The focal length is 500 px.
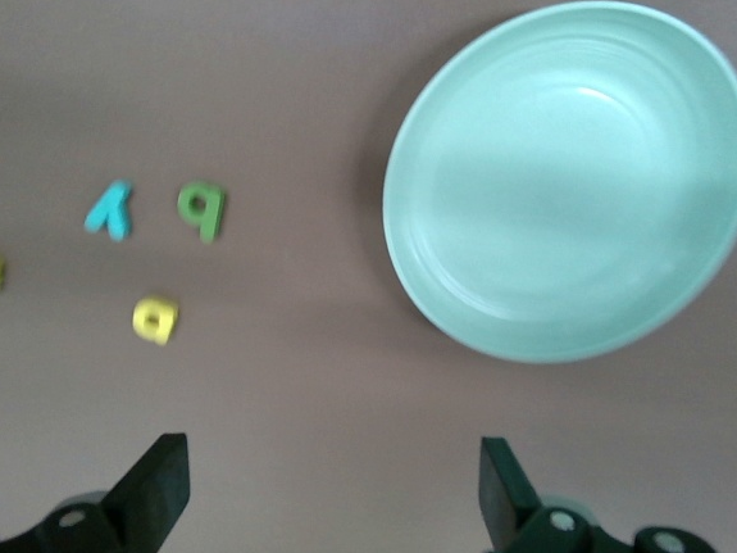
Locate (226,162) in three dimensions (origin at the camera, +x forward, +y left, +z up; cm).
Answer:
(28.6, 8.2, 6.6)

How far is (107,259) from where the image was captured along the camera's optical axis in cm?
31.3

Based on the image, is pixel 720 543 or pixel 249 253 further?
pixel 720 543

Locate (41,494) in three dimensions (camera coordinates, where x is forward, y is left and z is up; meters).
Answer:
(0.397, 0.261, -0.174)

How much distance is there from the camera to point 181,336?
1.099ft

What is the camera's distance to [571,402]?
35.0 cm

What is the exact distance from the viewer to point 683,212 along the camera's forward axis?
0.282m

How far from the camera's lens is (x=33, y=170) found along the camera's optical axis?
11.40 inches

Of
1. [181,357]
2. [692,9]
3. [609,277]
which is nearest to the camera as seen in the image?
[692,9]

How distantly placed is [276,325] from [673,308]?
245mm

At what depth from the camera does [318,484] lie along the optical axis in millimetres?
387

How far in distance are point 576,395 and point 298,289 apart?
208 millimetres

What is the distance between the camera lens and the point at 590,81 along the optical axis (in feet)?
0.846

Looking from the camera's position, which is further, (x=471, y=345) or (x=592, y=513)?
(x=592, y=513)

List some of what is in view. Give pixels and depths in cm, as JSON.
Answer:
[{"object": "green plate", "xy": [573, 176], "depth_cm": 28.0}]

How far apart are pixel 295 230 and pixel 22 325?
20.1 cm

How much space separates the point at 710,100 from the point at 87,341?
40.1 cm

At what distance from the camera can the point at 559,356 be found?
1.010 ft
